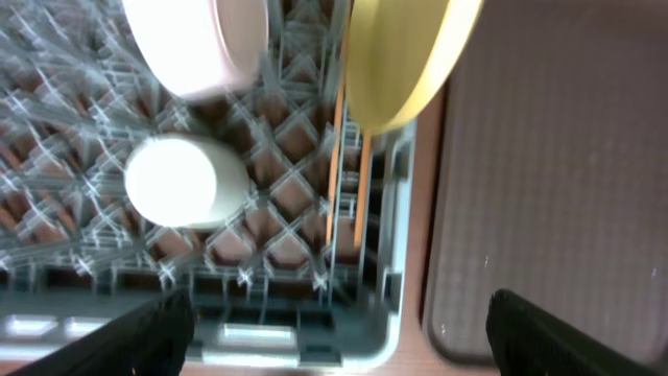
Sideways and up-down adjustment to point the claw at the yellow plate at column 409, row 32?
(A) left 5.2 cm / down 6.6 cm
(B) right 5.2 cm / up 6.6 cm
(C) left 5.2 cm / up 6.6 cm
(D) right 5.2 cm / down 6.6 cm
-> B
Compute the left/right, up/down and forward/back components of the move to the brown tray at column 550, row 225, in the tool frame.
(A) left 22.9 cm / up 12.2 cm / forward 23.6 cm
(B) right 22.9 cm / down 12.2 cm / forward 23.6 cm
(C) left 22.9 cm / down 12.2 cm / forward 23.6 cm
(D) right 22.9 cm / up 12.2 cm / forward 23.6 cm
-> B
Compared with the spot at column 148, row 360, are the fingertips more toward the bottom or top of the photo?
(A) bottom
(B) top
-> B
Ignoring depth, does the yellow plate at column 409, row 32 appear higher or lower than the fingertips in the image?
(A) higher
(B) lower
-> A
